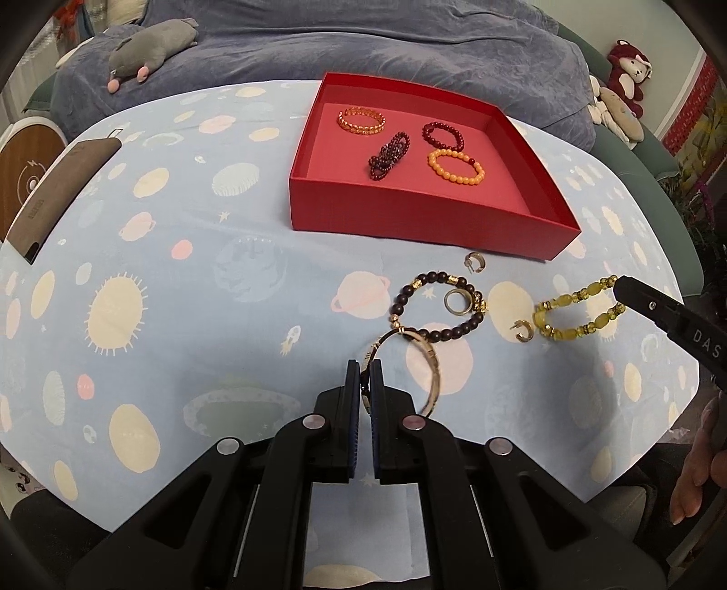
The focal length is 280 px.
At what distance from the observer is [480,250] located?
225mm

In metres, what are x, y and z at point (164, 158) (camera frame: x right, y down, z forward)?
(-0.228, -0.156, 0.230)

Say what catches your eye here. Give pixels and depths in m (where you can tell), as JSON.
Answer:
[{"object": "brown case", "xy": [59, 191]}, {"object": "grey plush toy", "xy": [150, 50]}, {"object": "gold bangle", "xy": [432, 363]}, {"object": "light blue space-print cloth", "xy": [182, 295], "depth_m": 0.167}, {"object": "dark bead bracelet", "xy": [405, 295]}, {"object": "gold ring", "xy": [457, 302]}]

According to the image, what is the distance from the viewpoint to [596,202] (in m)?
0.330

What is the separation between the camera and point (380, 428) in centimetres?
8.0

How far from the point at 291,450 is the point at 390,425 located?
1.25 inches

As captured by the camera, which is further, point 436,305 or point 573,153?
point 573,153

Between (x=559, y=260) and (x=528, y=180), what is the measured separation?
0.318ft

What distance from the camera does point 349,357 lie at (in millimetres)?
167

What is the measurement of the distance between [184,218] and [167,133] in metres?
0.190

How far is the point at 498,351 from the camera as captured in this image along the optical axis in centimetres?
18.4

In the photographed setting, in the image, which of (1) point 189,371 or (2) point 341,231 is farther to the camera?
(2) point 341,231

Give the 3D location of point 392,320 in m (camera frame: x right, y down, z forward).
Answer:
(0.018, 0.016, 0.178)

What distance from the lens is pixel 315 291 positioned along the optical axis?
18.4 centimetres

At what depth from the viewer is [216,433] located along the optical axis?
134 millimetres

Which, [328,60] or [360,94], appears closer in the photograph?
[360,94]

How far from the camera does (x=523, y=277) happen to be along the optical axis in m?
0.222

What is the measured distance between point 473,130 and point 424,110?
0.079 meters
